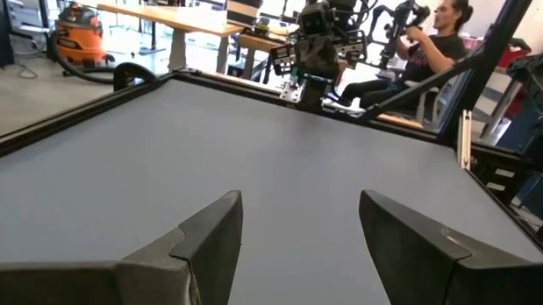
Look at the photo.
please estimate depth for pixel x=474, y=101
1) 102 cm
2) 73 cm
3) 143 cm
2) 73 cm
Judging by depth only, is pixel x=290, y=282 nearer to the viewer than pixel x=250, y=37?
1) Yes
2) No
1) Yes
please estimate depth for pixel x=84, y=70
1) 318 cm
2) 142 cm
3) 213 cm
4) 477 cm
1) 318 cm
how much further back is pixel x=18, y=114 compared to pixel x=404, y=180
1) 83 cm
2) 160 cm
2) 160 cm
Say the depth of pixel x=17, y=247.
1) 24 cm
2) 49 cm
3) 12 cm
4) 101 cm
1) 24 cm
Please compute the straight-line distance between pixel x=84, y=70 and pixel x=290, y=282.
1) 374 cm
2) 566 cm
1) 374 cm
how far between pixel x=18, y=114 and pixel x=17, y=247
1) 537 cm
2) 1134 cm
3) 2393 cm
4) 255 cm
4) 255 cm
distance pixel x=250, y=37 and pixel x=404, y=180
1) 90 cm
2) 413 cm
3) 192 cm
3) 192 cm
